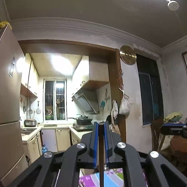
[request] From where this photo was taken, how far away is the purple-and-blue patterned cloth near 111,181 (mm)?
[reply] 475 millimeters
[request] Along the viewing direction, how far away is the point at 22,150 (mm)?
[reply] 771 millimeters
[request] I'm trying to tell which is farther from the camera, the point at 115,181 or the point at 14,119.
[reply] The point at 14,119
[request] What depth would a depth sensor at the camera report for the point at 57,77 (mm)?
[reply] 3363 millimeters
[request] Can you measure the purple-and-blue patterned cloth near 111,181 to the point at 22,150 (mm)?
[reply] 881 millimeters
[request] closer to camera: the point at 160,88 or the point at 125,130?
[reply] The point at 125,130
